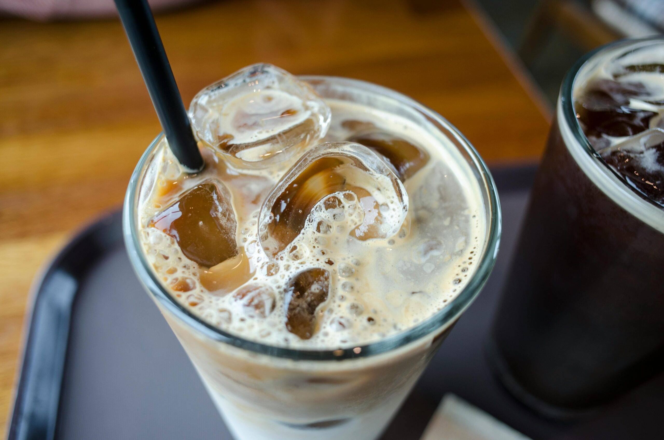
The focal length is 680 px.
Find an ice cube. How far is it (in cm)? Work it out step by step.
Pixel: (334, 197)
Edges: (260, 214), (400, 181)
Size in the image = √((400 − 260)² + (214 − 181)²) = 144 px
Physical size ≈ 3.6 cm
Depth = focal length × physical size / size in the image = 680 × 3.6 / 144 = 17.0 cm
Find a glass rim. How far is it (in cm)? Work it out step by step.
Pixel: (348, 351)
Edges: (141, 280), (499, 234)
Size in the image = √((499 − 141)² + (280 − 234)²) = 361 px
Physical size ≈ 7.7 cm
Depth = focal length × physical size / size in the image = 680 × 7.7 / 361 = 14.5 cm
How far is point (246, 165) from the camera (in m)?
0.180
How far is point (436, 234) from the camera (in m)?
0.172
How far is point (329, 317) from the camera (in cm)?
15.4
